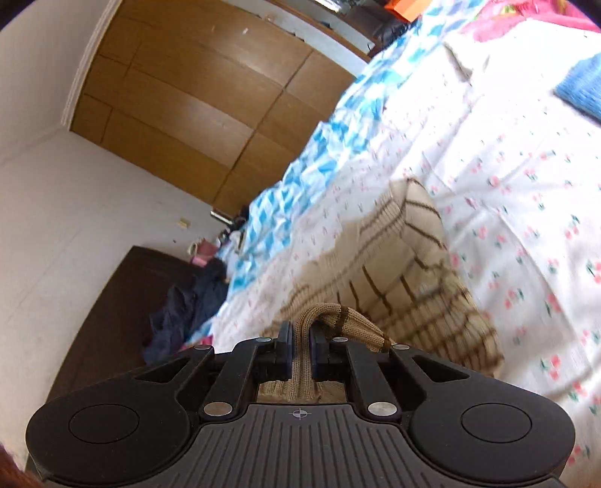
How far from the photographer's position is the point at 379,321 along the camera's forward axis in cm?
30.8

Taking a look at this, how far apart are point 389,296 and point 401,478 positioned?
0.290 meters

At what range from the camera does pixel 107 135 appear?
201.2 cm

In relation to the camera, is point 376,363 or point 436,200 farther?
point 436,200

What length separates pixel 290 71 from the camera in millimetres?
1853

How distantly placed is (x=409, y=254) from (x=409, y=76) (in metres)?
0.470

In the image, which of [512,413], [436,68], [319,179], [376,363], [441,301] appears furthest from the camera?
[319,179]

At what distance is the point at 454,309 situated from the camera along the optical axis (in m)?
0.221

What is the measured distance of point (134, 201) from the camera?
6.343 ft

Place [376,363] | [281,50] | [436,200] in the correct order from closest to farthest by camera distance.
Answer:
[376,363], [436,200], [281,50]

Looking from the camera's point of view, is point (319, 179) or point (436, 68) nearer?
point (436, 68)

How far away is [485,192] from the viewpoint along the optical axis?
22.5 cm

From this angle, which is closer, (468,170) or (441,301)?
(441,301)

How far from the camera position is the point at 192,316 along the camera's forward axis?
1.029 meters

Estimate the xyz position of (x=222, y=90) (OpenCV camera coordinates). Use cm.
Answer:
(-64.2, -136.7, 191.0)

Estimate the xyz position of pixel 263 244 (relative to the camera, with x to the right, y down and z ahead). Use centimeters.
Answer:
(-13.2, -4.9, 95.9)

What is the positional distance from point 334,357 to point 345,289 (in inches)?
12.56

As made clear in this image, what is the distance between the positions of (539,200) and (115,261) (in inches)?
73.81

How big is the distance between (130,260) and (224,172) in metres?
1.212

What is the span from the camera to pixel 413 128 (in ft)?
1.348

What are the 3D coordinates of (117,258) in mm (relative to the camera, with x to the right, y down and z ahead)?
(-1162, -7, 1491)

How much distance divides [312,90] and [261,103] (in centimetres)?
42.4

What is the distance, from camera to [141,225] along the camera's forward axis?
1820mm
